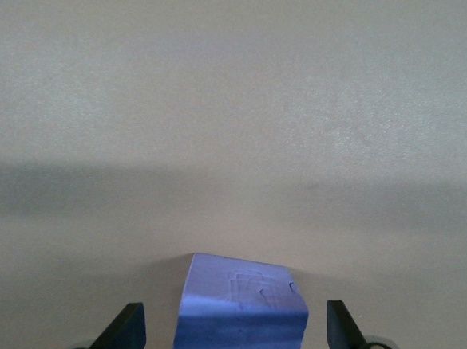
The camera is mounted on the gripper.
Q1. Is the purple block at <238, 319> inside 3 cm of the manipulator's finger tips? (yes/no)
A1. Yes.

